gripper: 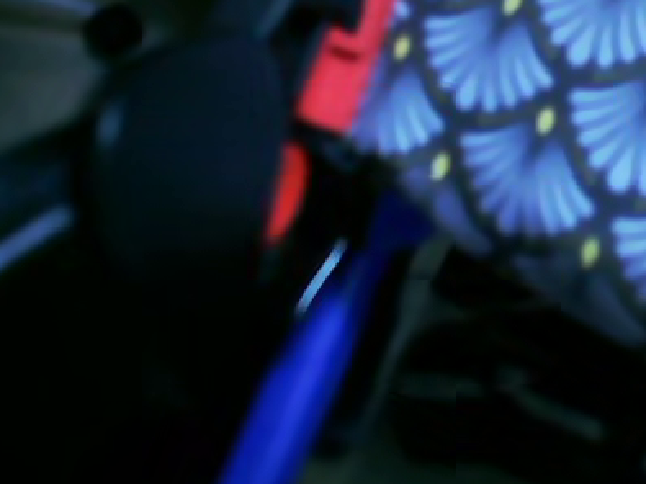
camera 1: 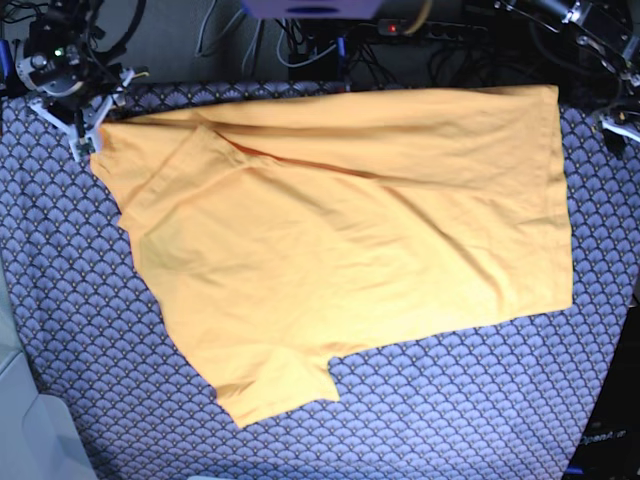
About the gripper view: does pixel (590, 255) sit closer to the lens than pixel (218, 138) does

No

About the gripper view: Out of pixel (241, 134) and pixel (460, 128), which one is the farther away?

It's pixel (460, 128).

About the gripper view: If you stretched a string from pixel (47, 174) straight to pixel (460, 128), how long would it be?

~0.123 m

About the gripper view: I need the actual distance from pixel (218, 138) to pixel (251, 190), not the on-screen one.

roughly 0.007 m

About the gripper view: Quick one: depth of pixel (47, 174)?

0.081 m from the camera.

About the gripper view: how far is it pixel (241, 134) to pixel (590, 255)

That's roughly 0.100 m.

